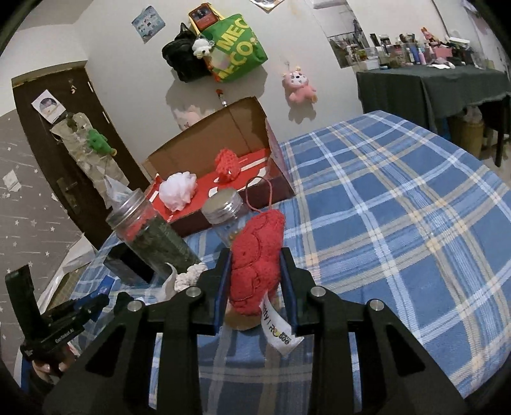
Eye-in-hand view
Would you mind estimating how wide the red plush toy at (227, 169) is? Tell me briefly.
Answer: roughly 5.3 centimetres
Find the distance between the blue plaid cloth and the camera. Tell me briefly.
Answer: The blue plaid cloth sits about 16.0 centimetres away.
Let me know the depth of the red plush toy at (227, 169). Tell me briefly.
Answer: 40.9 centimetres, roughly.
